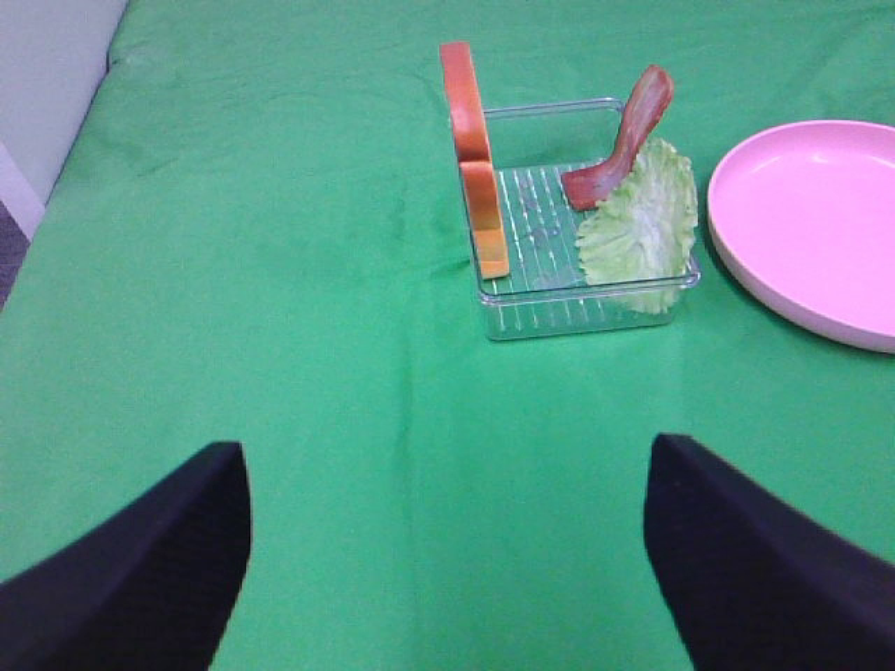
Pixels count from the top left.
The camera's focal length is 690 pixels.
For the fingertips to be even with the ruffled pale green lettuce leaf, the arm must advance 356 mm.
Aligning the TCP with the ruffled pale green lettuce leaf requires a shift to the right.
